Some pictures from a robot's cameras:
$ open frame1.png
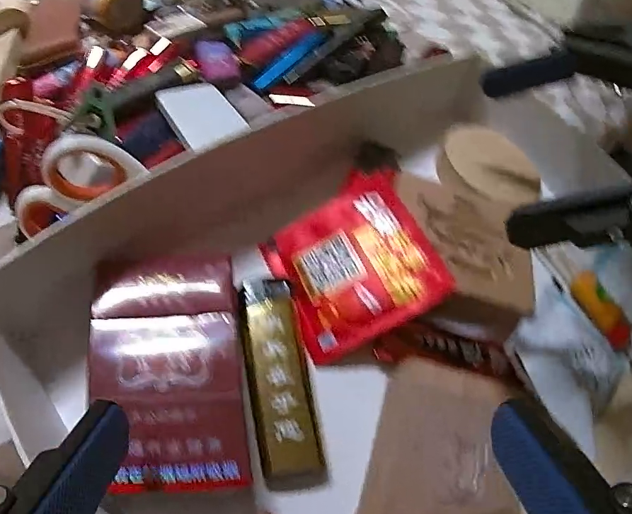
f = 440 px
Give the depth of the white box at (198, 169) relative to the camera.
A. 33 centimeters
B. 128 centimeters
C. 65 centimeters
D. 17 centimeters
D
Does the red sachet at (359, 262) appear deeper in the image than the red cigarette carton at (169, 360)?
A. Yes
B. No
A
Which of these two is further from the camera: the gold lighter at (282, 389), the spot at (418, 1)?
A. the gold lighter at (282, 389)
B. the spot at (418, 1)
B
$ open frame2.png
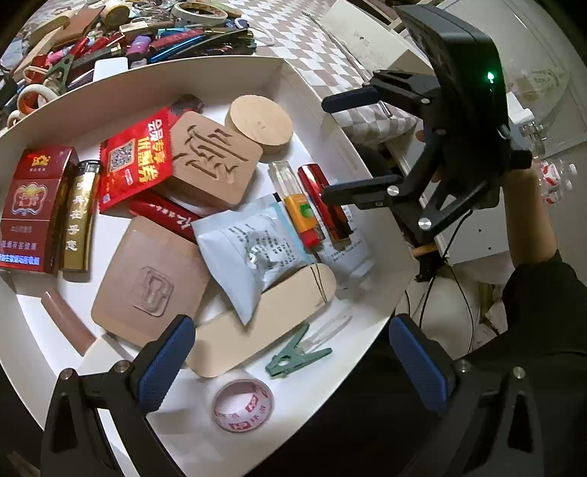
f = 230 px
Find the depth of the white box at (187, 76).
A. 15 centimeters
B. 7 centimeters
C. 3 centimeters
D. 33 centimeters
A
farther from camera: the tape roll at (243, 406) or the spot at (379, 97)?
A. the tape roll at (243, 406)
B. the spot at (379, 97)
B
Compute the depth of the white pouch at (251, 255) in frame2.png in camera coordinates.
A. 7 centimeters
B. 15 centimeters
B
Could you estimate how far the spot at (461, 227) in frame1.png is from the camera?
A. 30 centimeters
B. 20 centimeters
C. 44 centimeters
B
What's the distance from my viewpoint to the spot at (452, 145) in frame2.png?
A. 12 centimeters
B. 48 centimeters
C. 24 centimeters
A
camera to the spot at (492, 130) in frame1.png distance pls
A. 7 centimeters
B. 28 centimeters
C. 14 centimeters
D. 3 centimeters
B
